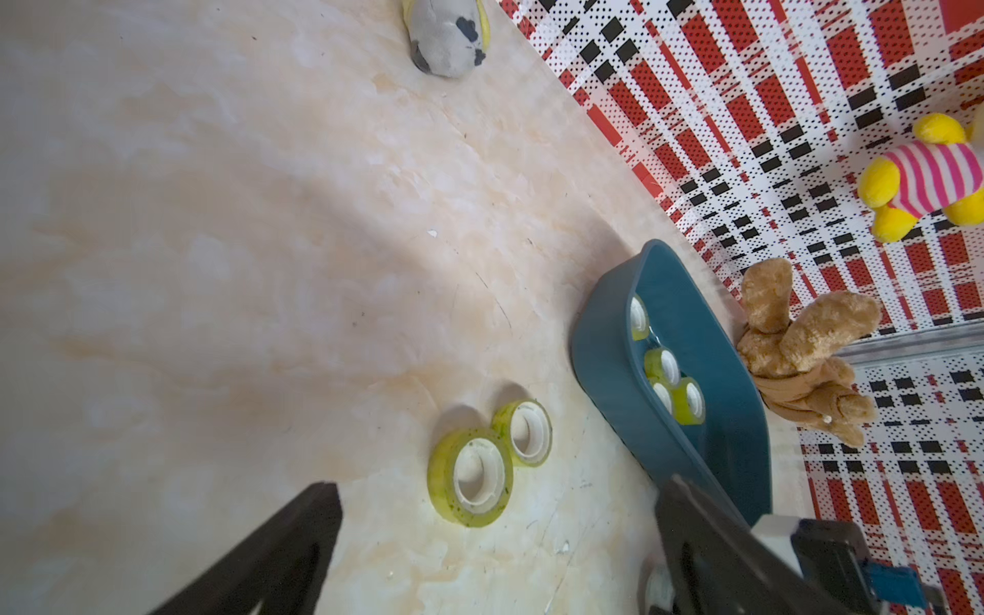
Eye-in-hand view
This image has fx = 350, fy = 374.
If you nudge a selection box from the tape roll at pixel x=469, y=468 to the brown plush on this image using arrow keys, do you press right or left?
Right.
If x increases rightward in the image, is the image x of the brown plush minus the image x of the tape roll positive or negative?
Positive.
